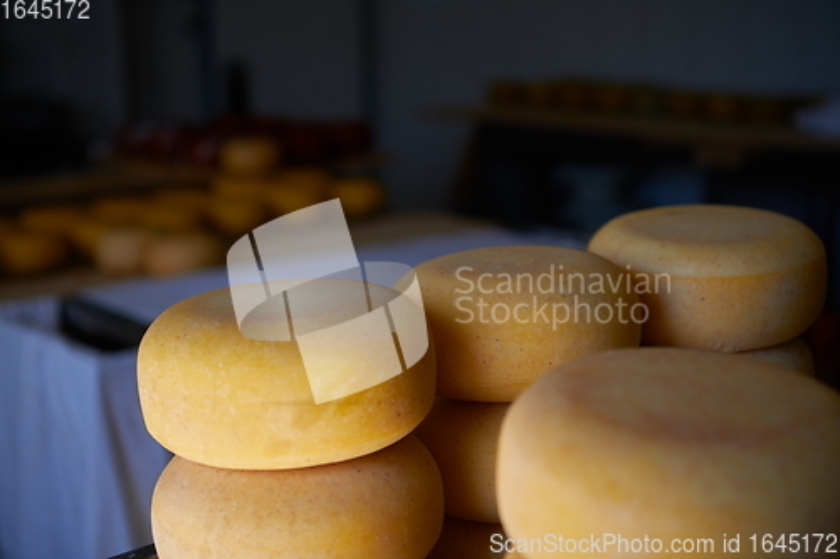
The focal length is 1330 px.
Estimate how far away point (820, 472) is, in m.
0.983
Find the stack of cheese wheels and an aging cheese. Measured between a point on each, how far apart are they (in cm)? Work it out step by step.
Stack of cheese wheels: at (508, 351), depth ≈ 126.9 cm
Aging cheese: at (262, 391), depth ≈ 113.0 cm
Difference in the image plane ≈ 22.0 cm
Depth difference = 126.9 − 113.0 = 13.9 cm
Straight-line distance = √(difference in the image plane² + depth difference²) = √(22.0² + 13.9²) = 26.0 cm
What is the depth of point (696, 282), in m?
1.339
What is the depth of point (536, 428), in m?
1.029
